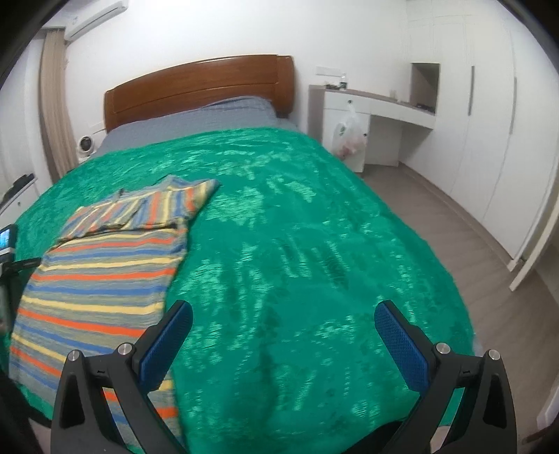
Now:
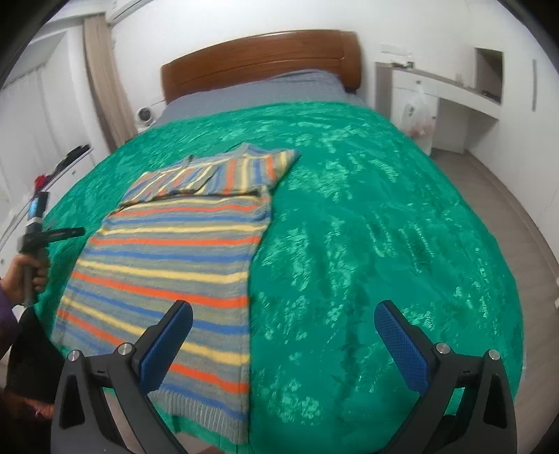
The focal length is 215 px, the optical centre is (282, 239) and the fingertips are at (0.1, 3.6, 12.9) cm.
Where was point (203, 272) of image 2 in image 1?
[126, 304]
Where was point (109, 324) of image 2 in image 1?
[54, 359]
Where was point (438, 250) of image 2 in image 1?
[354, 264]
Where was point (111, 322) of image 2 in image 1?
[55, 357]
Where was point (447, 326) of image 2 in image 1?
[368, 337]
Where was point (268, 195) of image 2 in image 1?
[185, 227]
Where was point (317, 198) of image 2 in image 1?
[232, 226]
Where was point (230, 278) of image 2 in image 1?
[148, 309]
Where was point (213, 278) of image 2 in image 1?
[134, 310]
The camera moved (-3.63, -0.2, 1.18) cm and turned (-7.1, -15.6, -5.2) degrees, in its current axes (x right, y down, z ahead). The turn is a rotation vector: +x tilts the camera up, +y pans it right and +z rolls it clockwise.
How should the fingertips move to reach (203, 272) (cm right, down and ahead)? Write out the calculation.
In image 1: (126, 304)
Lens distortion: too large to triangulate
Estimated depth ≈ 22.4 cm
Right of the camera ≈ -8.7 cm
Down from the camera ≈ 3.6 cm
Offset = (right, down, depth) - fingertips = (-8.7, 3.6, 22.4) - (0.1, 3.6, 12.9) = (-8.8, 0.0, 9.5) cm
Between the fingers? no
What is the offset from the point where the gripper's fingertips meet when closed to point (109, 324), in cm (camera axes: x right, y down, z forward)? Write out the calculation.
In image 1: (54, 359)
Lens distortion: too large to triangulate
Estimated depth ≈ 17.7 cm
Right of the camera ≈ -20.5 cm
Down from the camera ≈ 10.0 cm
Offset = (right, down, depth) - fingertips = (-20.5, 10.0, 17.7) - (0.1, 3.6, 12.9) = (-20.6, 6.4, 4.8) cm
Between the fingers? no
